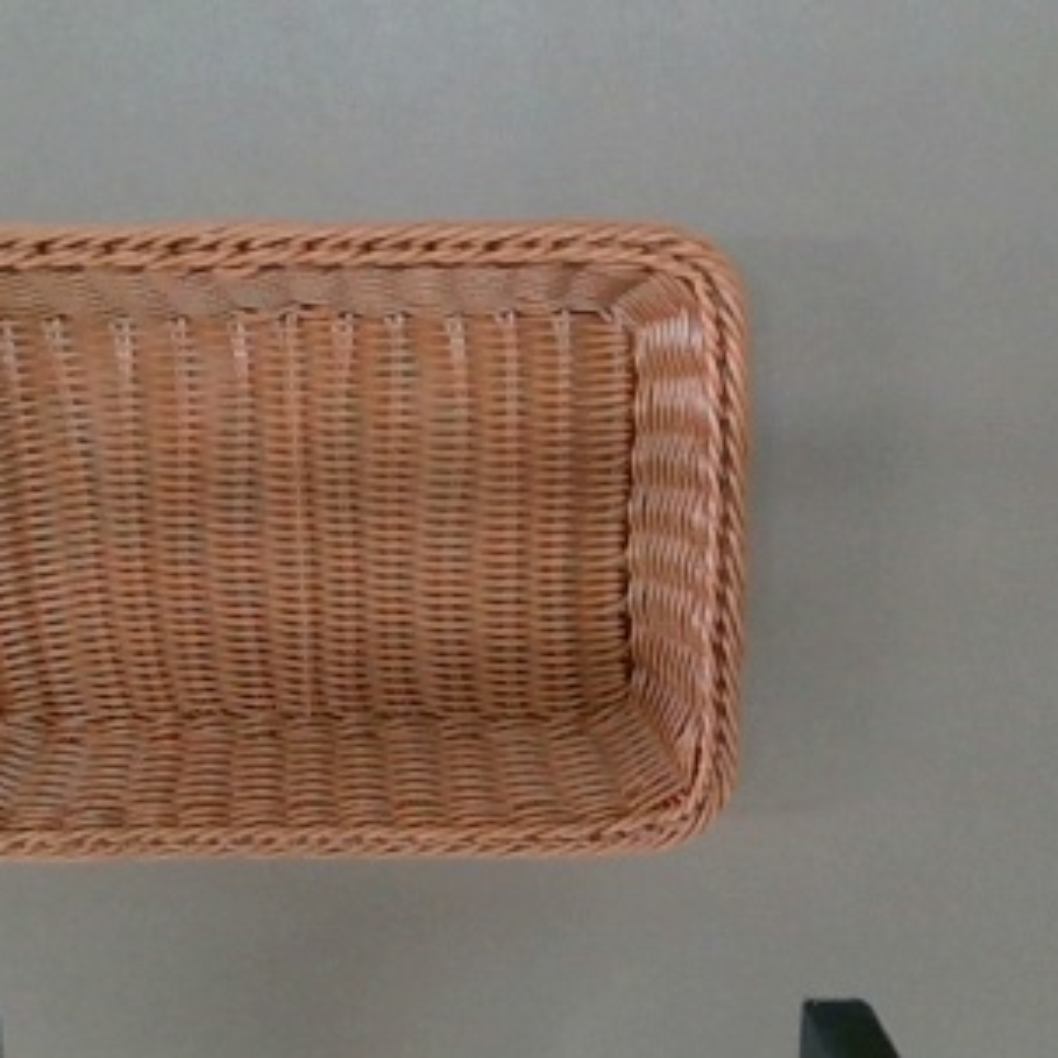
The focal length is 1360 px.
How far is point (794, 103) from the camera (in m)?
0.520
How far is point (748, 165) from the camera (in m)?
0.526
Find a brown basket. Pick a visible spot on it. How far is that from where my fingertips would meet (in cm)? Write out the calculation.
Where the fingertips would meet: at (404, 1029), depth ≈ 16.4 cm
Brown basket: at (274, 253), depth ≈ 47.4 cm
Ahead = object depth - fingertip depth = 47.4 - 16.4 = 31.0 cm
Right of the fingertips ≈ -6.5 cm
Down from the fingertips ≈ -15.5 cm
Distance = sqrt(ahead^2 + right^2 + down^2) = sqrt(31.0^2 + (-6.5)^2 + (-15.5)^2) = 35.3 cm
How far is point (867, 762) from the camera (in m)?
0.592
